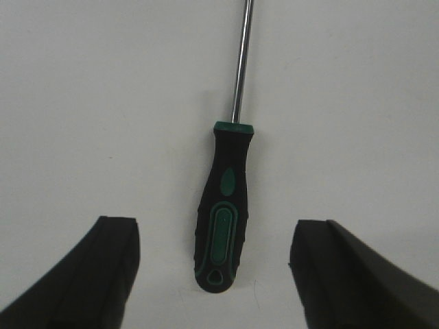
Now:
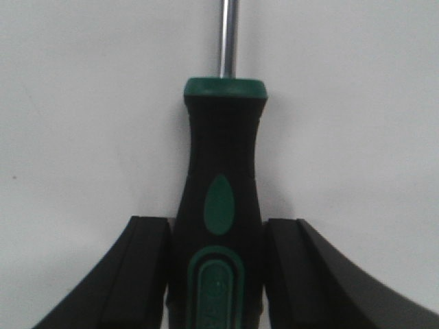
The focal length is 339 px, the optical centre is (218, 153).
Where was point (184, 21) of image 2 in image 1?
[198, 78]
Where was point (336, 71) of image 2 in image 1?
[278, 106]
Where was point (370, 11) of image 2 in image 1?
[295, 76]
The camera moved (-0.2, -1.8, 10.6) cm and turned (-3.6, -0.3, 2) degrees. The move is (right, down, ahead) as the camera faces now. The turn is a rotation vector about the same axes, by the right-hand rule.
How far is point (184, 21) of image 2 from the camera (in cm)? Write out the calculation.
In image 1: (198, 78)
Lens distortion: small
With the camera's turn undone = (198, 78) rotated by (3.6, 0.3, -2) degrees = (196, 56)
Disparity in y = 56 − 21 = 35 px
Pixels from centre = 56 − 153 = -97 px
Depth = (focal length × move down − pixels from centre × move ahead) / disparity = (339 × (-1.8) − (-97) × 10.6) / 35 = (-610.2 − (-1028.2)) / 35 = 418 / 35 = 11.9 cm
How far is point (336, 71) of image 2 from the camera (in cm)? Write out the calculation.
In image 1: (278, 106)
Lens distortion: small
With the camera's turn undone = (278, 106) rotated by (3.6, 0.3, -2) degrees = (278, 82)
Disparity in x = 278 − 336 = -58 px
Pixels from centre = 278 − 218 = 60 px
Depth = (focal length × move right − pixels from centre × move ahead) / disparity = (339 × (-0.2) − 60 × 10.6) / (-58) = (-67.8 − 636) / (-58) = -703.8 / (-58) = 12.1 cm
